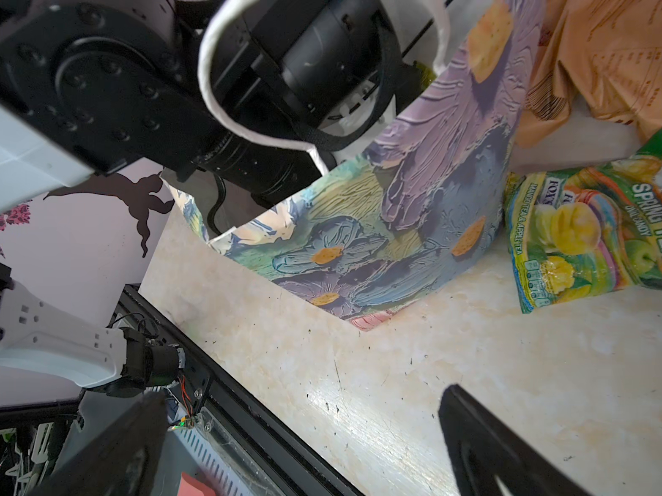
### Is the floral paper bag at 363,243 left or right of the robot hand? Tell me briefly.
I'm going with right.

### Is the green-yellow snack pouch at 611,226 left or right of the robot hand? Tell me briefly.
I'm going with right.

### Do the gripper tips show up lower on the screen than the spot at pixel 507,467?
No.

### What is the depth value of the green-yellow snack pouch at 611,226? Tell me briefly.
Estimated at 23.0 cm.

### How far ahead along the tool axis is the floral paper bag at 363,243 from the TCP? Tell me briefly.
Looks like 8.8 cm.

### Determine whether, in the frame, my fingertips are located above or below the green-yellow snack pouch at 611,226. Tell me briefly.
The fingertips appear below the green-yellow snack pouch at 611,226 in the frame.

